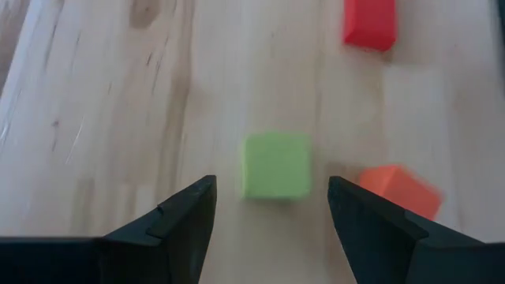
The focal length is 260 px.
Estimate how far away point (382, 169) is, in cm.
13.4
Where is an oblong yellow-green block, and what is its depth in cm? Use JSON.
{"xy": [288, 170], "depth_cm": 12.9}
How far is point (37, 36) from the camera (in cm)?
14.9
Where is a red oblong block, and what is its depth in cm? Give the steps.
Location: (371, 14)
Edge pixels: (344, 25), (396, 25)
Size in the image = 396 - 344 = 52 px
True size ~ 3.3 cm
Distance = focal length * true size / size in the image = 260 * 3.3 / 52 = 16.5 cm
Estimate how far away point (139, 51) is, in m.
0.154
